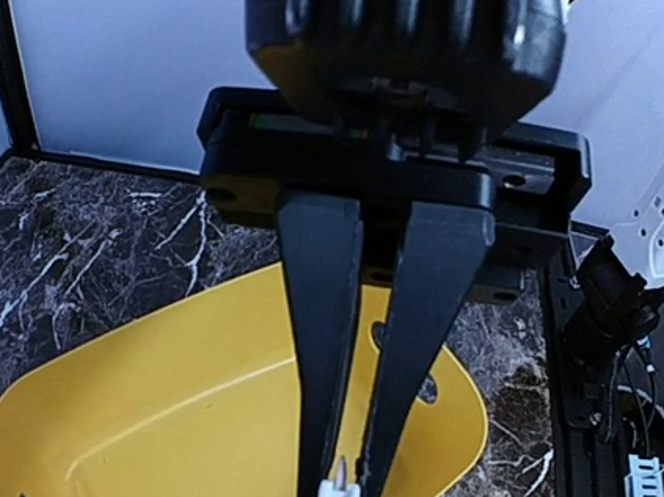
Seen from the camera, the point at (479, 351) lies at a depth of 53 centimeters.
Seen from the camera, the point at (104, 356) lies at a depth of 35 centimeters.
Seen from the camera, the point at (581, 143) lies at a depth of 12 centimeters.
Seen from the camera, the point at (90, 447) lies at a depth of 39 centimeters.
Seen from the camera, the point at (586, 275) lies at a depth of 46 centimeters.
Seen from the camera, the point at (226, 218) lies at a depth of 15 centimeters.
